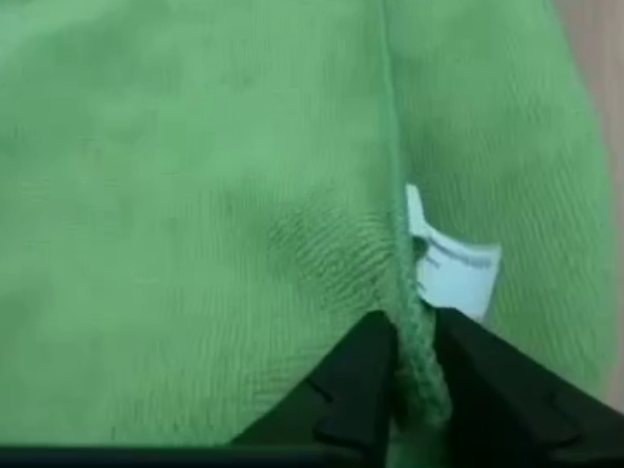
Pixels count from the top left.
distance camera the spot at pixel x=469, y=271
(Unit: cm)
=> 12.2 centimeters.
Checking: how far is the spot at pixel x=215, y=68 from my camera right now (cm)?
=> 18.4 centimeters.
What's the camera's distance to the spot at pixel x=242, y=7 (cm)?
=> 20.1 centimeters.
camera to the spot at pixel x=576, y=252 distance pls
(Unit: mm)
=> 117 millimeters.
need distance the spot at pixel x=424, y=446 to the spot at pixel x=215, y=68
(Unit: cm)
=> 13.6 centimeters.
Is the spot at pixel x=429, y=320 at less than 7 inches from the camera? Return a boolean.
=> True
